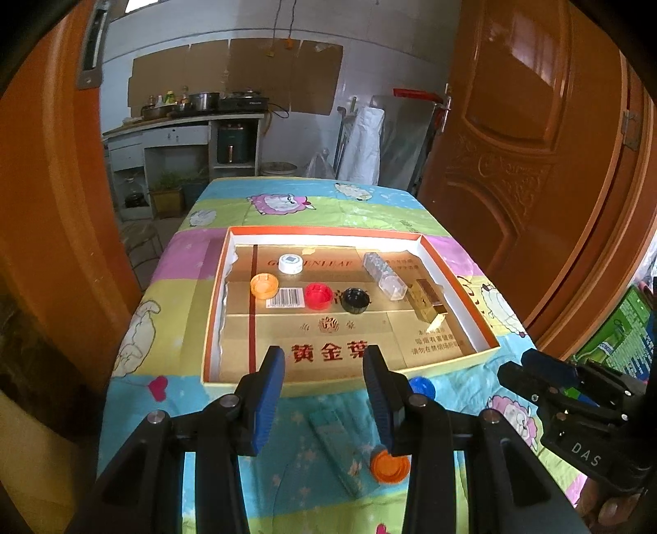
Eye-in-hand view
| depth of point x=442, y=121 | 0.86 meters. |
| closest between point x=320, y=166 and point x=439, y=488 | Point x=439, y=488. |
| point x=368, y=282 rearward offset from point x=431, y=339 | 0.06 meters. |
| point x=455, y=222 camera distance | 0.86 meters. |
